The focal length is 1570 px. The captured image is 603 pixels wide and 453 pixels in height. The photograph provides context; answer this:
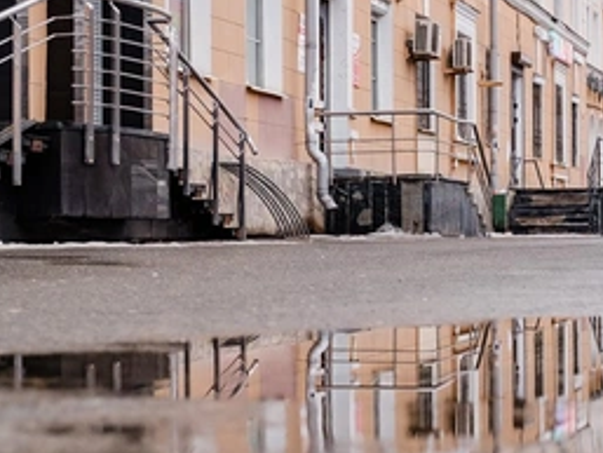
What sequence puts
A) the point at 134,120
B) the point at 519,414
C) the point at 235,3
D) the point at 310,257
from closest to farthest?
the point at 519,414
the point at 310,257
the point at 134,120
the point at 235,3

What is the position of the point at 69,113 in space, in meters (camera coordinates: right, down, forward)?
(-2.17, -1.05, 14.82)

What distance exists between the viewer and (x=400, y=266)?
990 cm

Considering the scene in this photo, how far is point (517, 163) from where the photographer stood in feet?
112

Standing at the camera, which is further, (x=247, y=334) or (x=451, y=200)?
(x=451, y=200)

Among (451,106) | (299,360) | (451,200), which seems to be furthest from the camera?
(451,106)

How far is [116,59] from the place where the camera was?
1465cm

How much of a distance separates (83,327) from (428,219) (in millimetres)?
17252

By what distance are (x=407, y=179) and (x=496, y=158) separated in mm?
10101

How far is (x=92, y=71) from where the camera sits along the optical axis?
1346 cm

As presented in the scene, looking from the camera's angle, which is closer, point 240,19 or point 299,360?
point 299,360

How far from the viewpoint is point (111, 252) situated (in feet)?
36.0

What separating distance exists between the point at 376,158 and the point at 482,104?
813cm

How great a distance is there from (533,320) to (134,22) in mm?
11314

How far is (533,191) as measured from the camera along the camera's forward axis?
30192 millimetres

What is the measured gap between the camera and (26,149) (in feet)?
41.9

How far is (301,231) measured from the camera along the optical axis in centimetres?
1915

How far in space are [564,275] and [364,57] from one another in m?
15.4

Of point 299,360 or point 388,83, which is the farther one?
point 388,83

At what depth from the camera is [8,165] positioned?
41.2 feet

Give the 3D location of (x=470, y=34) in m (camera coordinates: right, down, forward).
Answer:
(3.28, -3.73, 30.28)

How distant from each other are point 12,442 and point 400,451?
0.57m

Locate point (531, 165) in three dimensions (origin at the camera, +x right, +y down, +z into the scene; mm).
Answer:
(5230, -1388, 35455)
